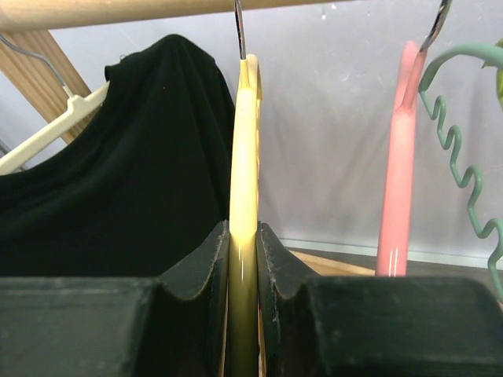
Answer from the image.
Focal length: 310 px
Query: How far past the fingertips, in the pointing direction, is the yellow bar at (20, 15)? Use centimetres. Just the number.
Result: 13
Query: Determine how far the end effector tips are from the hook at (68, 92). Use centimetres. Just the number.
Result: 22
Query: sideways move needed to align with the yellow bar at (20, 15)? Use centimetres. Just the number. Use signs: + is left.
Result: 14
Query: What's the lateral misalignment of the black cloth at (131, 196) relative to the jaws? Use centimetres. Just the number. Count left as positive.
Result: 11
